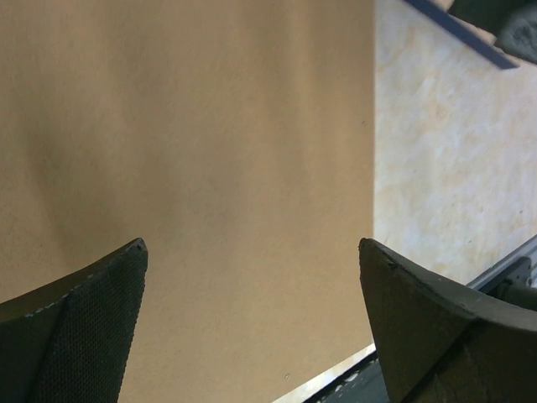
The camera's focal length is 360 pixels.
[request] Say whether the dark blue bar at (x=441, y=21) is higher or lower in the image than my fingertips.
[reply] higher
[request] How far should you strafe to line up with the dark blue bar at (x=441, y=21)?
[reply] 0.177 m right
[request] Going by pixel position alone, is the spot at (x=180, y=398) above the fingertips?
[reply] no
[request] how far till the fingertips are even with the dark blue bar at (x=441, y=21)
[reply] 0.266 m
